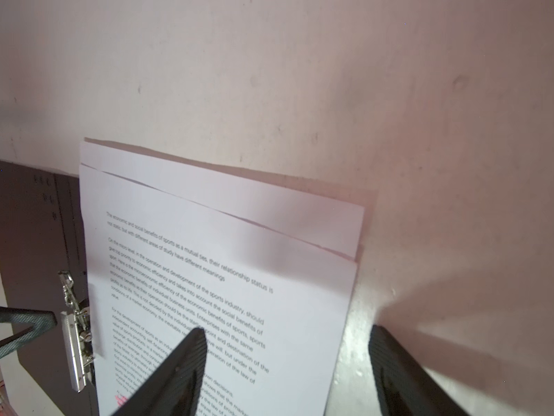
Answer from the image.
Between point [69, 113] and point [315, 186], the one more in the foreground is point [315, 186].
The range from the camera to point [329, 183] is ten centimetres.
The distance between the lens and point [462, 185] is seven centimetres.
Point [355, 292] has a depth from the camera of ten centimetres.
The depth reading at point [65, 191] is twenty-one centimetres.
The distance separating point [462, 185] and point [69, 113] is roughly twenty-six centimetres.
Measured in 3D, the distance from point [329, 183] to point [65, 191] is twenty-four centimetres.
